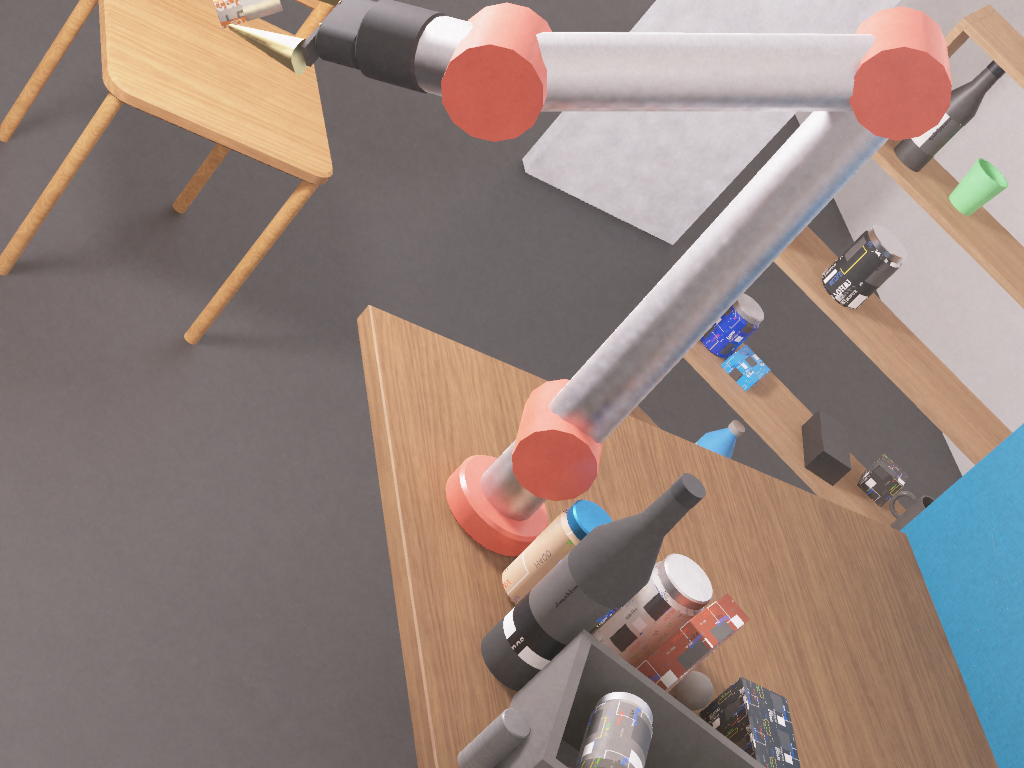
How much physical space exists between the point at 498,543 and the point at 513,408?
276 millimetres

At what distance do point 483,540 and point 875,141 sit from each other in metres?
0.614

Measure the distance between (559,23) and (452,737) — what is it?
4078 millimetres

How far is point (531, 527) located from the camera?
2.088 metres

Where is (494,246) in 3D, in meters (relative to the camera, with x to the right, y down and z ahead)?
(-0.042, -0.327, 4.491)

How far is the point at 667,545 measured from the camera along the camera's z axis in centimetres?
230.3

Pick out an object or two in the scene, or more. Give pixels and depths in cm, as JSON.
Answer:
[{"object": "ball", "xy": [694, 691], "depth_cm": 207.2}]

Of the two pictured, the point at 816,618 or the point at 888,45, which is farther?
the point at 816,618

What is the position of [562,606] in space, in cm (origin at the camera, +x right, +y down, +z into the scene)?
(5.0, 22.0, 187.4)

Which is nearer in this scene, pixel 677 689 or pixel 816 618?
pixel 677 689

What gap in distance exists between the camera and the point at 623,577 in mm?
1841

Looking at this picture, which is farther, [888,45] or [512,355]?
[512,355]

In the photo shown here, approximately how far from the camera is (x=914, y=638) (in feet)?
8.287

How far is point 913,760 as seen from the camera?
2320 mm

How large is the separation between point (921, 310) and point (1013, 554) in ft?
10.282

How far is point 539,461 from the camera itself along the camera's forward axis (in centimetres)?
200.7

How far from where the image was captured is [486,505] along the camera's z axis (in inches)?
81.22

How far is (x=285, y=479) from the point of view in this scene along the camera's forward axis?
343.2 centimetres
